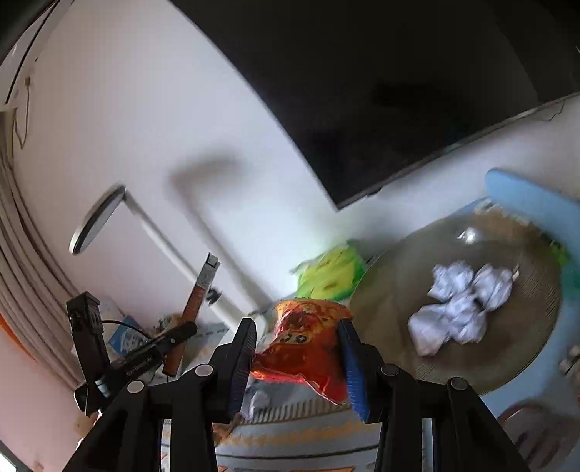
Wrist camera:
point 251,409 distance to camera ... 30.5 centimeters
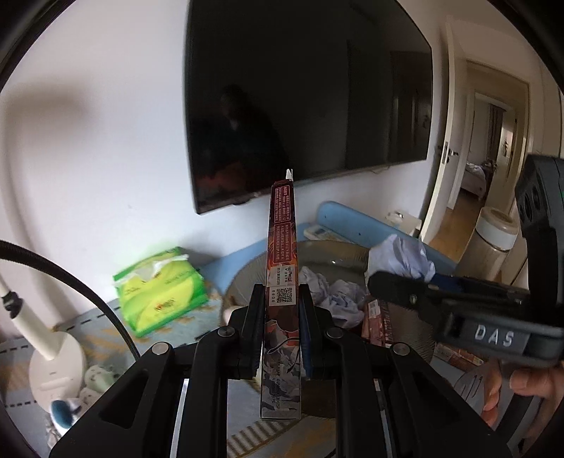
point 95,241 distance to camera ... 24.1 centimeters
